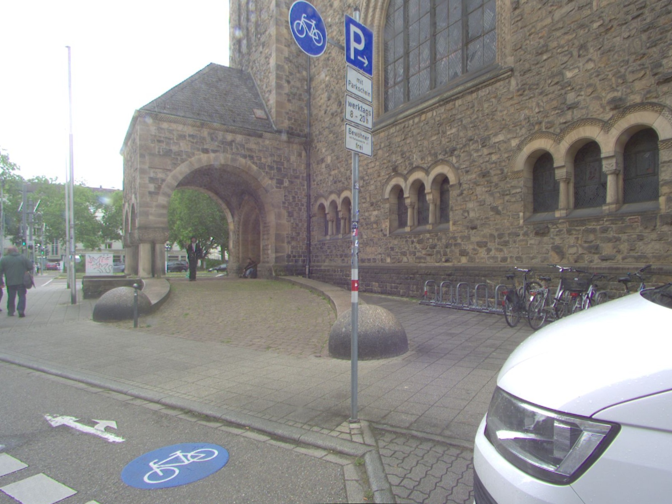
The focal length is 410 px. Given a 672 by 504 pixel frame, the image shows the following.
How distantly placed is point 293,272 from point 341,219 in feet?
11.0

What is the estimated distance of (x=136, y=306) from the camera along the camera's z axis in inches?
366

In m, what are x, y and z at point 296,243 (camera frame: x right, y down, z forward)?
(-1.83, -0.37, 19.19)

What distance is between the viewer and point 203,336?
8.27m

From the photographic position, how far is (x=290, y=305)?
11.6 m

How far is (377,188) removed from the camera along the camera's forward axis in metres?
15.0

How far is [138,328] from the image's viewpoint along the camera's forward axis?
9.14 m

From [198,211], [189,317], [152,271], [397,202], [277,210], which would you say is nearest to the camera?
[189,317]

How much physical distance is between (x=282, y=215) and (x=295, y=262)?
2.12m

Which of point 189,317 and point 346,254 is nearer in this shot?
point 189,317

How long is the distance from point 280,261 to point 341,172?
186 inches

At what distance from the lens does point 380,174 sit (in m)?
14.8

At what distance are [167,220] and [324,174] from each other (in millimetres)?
6671

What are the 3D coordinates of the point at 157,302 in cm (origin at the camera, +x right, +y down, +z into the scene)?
(-476, 129, 1131)

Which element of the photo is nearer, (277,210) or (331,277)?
(331,277)

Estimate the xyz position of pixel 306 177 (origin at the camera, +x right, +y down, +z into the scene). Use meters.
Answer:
(-1.38, -3.34, 19.50)

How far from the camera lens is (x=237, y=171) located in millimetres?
18497

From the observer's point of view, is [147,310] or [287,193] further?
[287,193]

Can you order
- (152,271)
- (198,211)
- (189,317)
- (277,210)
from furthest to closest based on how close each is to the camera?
1. (198,211)
2. (277,210)
3. (152,271)
4. (189,317)

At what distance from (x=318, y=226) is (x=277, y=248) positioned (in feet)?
6.88

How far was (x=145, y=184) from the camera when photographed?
634 inches

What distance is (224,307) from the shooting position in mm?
11395

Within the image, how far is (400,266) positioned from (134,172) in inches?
469
